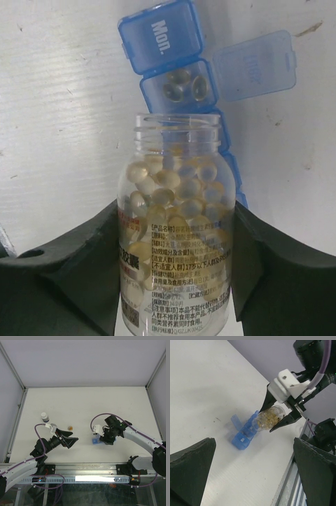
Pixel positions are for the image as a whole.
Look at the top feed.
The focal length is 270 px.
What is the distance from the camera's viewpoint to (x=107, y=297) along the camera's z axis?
0.333 ft

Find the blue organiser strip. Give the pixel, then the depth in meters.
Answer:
[162, 31], 0.135 meters

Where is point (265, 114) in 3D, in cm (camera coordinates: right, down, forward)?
(6.4, -3.5, 17.5)

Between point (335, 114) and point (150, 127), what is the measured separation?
138 mm

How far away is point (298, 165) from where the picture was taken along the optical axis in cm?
19.0

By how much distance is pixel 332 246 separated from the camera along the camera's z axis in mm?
220

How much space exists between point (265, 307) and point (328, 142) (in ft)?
0.48

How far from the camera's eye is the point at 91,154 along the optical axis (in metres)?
0.19

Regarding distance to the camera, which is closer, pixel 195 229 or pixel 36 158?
pixel 195 229

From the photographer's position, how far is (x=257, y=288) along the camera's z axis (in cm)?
8.3

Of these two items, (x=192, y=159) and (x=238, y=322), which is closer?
(x=192, y=159)

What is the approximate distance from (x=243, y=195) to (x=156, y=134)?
101 mm

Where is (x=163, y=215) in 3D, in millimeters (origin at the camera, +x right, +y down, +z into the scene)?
(-2, 17, 99)

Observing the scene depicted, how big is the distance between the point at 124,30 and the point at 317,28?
0.11 m

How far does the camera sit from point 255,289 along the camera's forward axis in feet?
0.28

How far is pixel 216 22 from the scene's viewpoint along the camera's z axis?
15.3 cm

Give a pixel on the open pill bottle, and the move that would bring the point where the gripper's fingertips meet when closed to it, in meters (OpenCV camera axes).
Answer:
(176, 210), offset (-0.002, -0.003, -0.050)

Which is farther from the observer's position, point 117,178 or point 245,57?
point 117,178

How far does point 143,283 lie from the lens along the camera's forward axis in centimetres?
10.4
